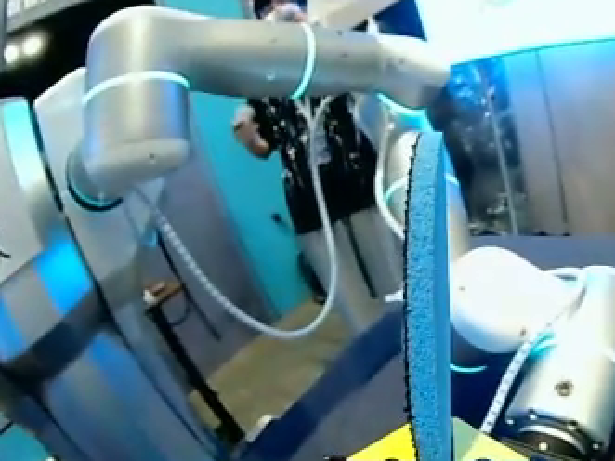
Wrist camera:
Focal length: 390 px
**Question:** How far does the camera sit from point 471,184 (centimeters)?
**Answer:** 210 centimeters

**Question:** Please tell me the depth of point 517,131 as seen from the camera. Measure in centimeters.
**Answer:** 187 centimeters

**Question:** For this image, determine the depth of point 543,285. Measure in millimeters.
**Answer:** 302 millimeters

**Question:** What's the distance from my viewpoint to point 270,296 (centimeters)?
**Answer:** 269 centimeters

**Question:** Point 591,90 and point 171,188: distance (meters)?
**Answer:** 2.33 meters

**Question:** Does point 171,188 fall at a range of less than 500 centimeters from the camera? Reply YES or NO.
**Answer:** YES

